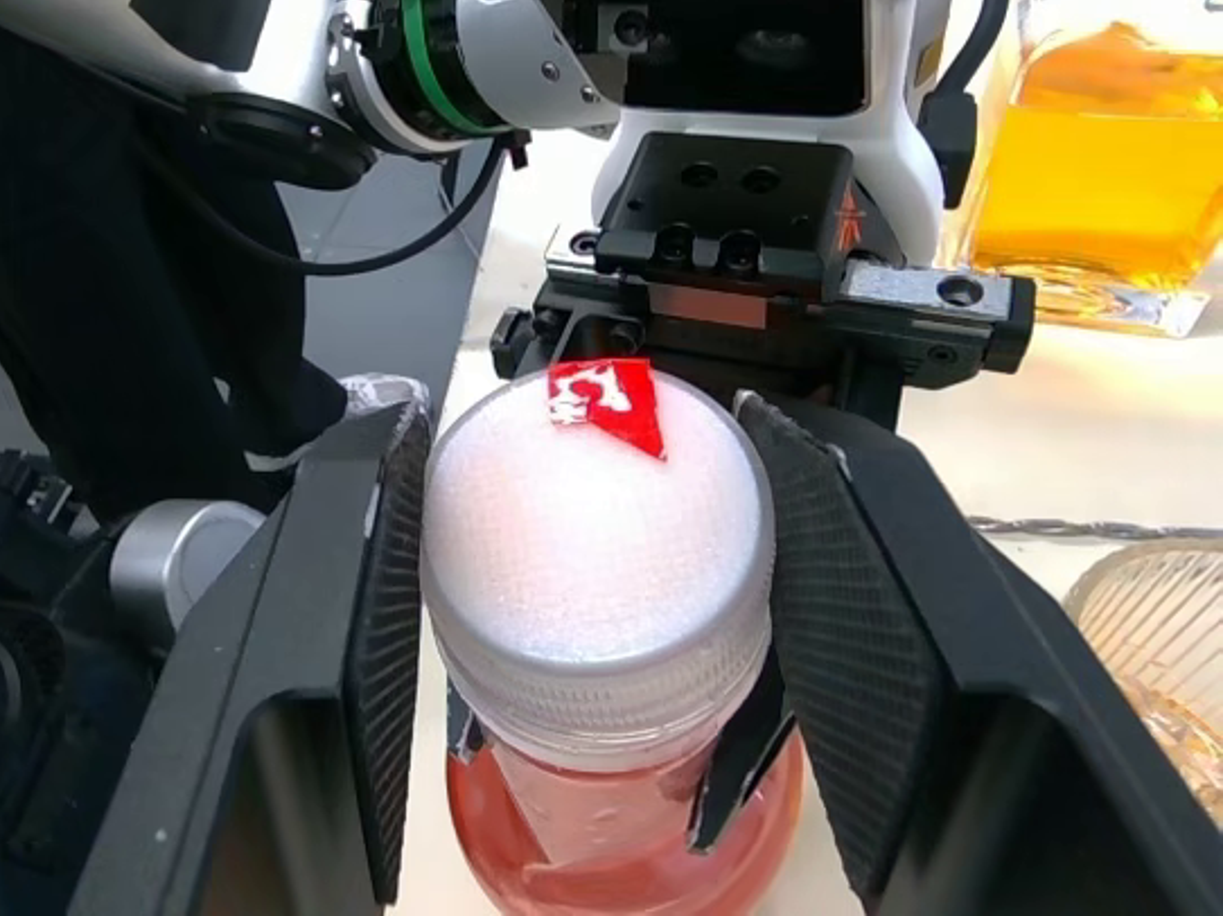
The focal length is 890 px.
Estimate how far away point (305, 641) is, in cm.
6.1
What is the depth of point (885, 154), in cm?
14.6
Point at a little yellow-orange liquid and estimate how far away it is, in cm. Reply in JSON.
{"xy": [1104, 170], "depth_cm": 29.7}
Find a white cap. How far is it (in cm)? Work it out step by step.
Location: (599, 571)
Edges: (423, 571), (770, 571)
Apparent size = 770 - 423 = 347 px
Physical size ≈ 3.4 cm
Distance from the camera = focal length · physical size / apparent size = 890 · 3.4 / 347 = 8.7 cm
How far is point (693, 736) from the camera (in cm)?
9.2
